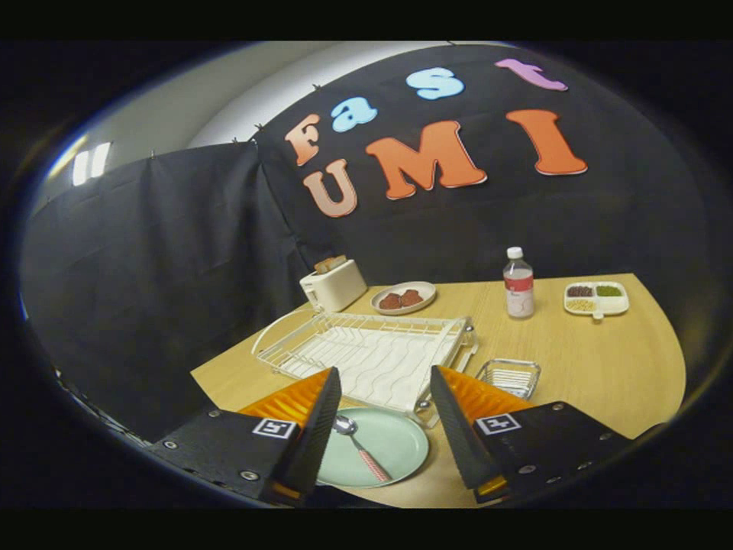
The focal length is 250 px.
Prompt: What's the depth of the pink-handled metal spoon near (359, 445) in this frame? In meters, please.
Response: 0.276 m

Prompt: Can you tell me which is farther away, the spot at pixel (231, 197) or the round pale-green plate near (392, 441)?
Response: The spot at pixel (231, 197)

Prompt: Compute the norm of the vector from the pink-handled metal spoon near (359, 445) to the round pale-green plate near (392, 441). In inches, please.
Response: 2.0 in

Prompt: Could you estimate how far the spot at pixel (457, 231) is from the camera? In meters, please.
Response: 0.706 m

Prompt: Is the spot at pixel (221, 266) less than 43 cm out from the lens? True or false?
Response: False

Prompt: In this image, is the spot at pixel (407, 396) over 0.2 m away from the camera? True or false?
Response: True

